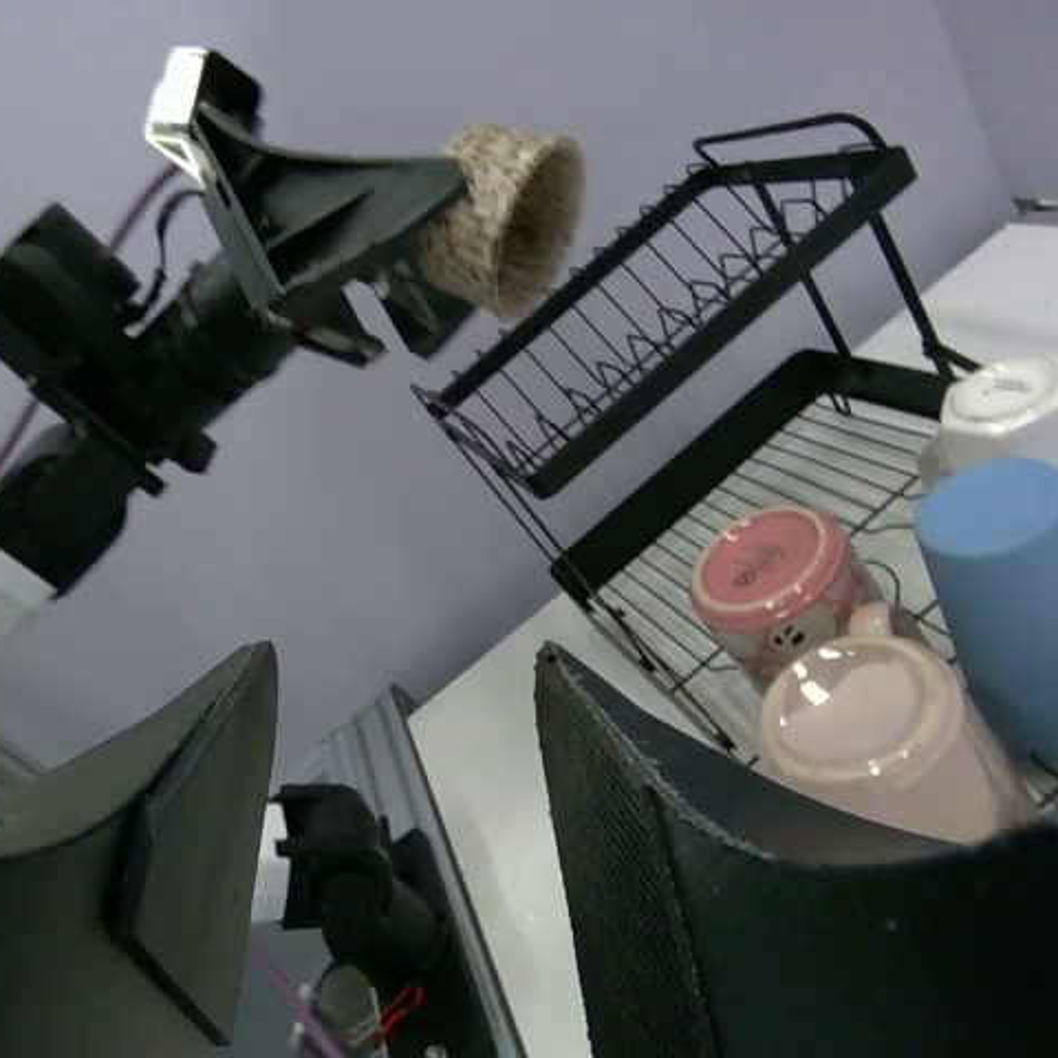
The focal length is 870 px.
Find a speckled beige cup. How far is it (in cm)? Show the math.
Position in the image: (492, 252)
Opposite edges: (480, 306), (525, 133)
Apparent span = √((525 − 480)² + (306 − 133)²) = 179 px
Actual span ≈ 6.5 cm
Depth = focal length × actual span ÷ apparent span = 870 × 6.5 ÷ 179 = 31.6 cm
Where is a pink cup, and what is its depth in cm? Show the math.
Position in the image: (781, 583)
Opposite edges: (713, 631), (847, 538)
Apparent span = √((847 − 713)² + (631 − 538)²) = 163 px
Actual span ≈ 8.0 cm
Depth = focal length × actual span ÷ apparent span = 870 × 8.0 ÷ 163 = 42.7 cm
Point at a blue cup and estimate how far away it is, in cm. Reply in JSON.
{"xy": [1006, 530], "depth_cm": 35.5}
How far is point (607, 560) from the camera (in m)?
0.716
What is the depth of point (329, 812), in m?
0.556
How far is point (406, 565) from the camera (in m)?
0.807
